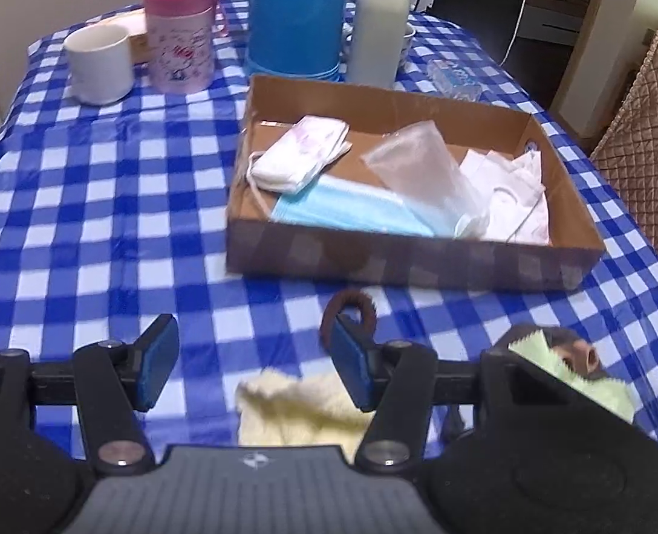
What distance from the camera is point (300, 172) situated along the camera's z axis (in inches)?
16.05

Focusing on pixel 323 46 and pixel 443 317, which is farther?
pixel 323 46

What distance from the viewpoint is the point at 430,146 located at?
1.488 feet

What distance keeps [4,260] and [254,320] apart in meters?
0.230

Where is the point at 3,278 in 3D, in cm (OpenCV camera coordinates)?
(-27.4, 1.8, 31.3)

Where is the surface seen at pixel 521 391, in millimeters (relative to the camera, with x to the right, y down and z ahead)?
(42, 28, 89)

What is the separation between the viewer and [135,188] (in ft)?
1.320

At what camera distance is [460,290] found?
391mm

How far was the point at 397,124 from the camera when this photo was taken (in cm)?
49.7

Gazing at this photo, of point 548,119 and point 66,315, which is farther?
point 548,119

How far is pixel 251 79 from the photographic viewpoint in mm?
430

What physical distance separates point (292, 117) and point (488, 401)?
453mm

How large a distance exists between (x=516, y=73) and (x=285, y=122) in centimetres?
259.7

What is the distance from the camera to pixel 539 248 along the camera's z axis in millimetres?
349

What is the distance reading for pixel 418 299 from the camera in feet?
1.240

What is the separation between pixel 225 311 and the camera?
1.121ft

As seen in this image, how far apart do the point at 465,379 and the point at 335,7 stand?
0.511 m

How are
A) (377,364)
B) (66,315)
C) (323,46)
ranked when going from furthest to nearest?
1. (323,46)
2. (66,315)
3. (377,364)

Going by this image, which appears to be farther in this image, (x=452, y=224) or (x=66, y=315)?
(x=452, y=224)

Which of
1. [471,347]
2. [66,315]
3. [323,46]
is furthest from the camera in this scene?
[323,46]

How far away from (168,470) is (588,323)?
0.436m

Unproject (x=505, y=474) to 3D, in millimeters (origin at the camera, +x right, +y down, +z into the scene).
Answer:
(27, 31, 58)

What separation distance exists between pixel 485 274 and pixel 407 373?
0.306 meters
